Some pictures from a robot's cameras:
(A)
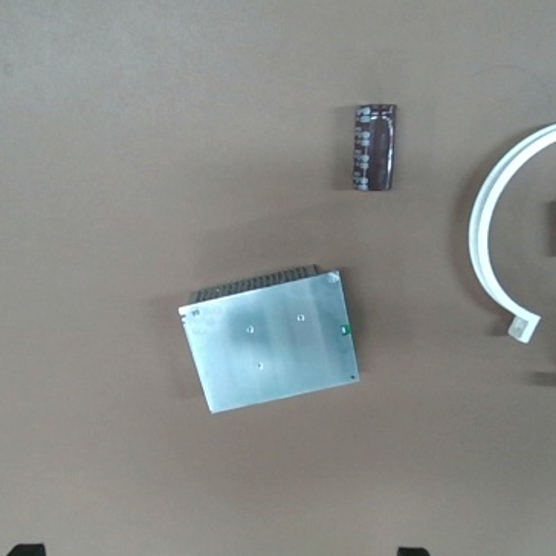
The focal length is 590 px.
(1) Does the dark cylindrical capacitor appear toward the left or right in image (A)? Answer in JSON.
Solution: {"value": "right"}
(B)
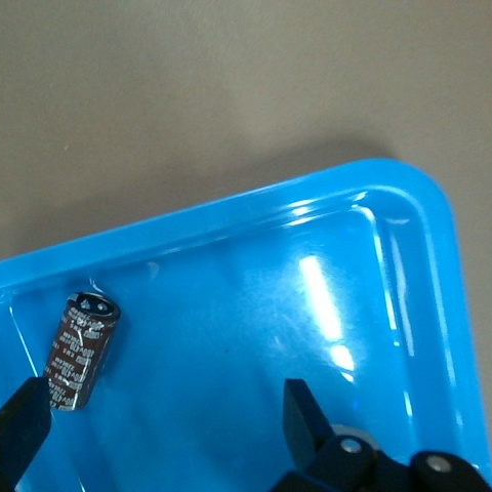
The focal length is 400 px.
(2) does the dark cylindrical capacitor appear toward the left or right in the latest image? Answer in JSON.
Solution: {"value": "left"}
